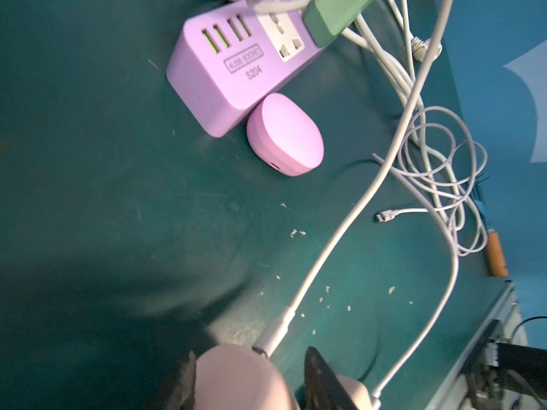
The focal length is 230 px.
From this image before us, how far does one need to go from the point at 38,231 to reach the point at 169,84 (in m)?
0.097

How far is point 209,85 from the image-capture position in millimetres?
122

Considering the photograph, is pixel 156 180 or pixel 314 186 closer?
pixel 156 180

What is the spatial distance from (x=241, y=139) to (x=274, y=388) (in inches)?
5.26

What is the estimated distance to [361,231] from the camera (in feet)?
0.763

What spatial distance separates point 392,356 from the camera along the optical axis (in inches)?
8.95

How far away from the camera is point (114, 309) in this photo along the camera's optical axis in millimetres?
95

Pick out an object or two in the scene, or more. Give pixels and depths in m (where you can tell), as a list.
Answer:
- white cable [353, 213]
- loose connector [384, 216]: 0.260 m
- purple power strip [227, 78]: 0.124 m
- pink adapter [239, 376]: 0.081 m

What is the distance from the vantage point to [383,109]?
1.027ft

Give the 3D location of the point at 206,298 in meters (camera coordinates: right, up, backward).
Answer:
(-0.038, -0.049, -0.123)

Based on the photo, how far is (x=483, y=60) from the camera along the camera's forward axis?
1.957 ft

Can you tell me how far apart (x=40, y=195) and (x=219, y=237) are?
84 millimetres

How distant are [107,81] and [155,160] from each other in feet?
0.139

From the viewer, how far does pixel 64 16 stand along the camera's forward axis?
108 mm

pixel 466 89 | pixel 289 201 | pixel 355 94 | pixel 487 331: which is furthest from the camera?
pixel 466 89

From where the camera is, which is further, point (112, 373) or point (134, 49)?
point (134, 49)

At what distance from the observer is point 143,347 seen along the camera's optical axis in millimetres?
99

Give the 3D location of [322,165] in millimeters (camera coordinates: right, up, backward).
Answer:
(42, 32, -213)
